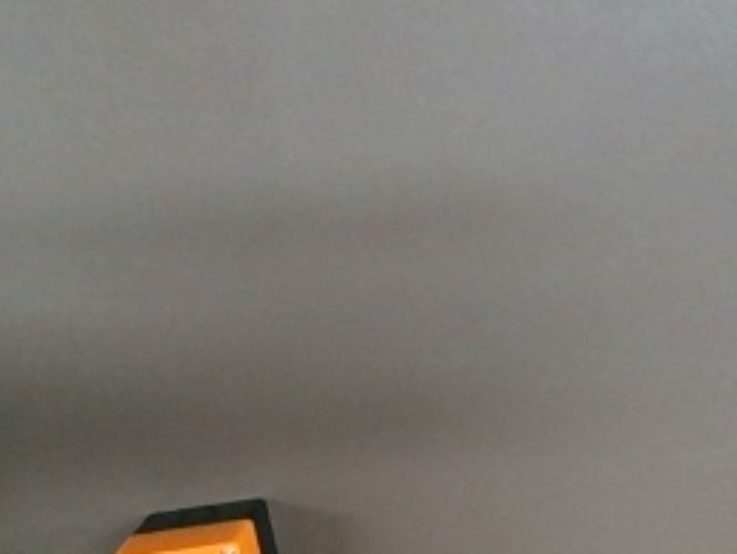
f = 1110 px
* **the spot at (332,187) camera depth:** 61.5 cm
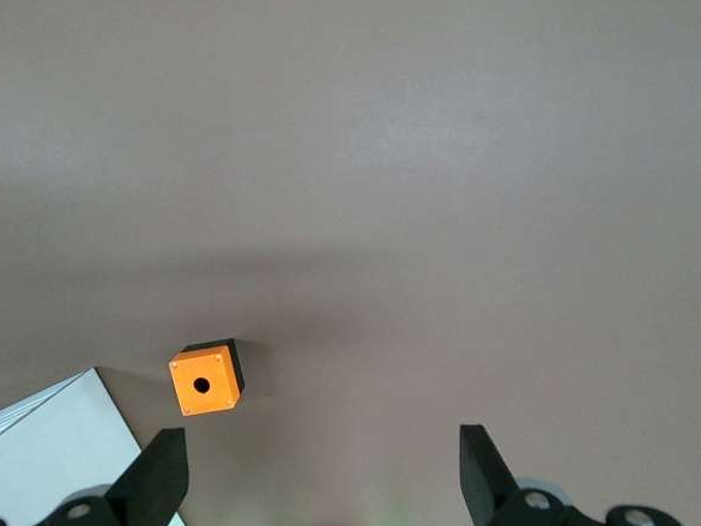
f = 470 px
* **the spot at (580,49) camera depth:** 58.6 cm
